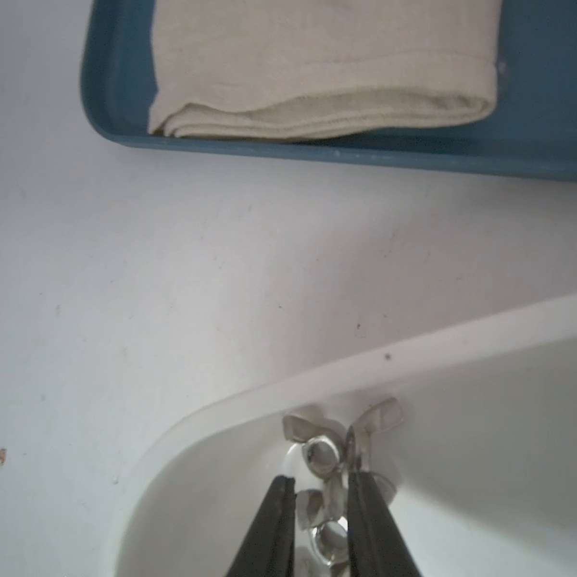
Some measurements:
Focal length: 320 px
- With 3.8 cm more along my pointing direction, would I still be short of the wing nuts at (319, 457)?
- Nope
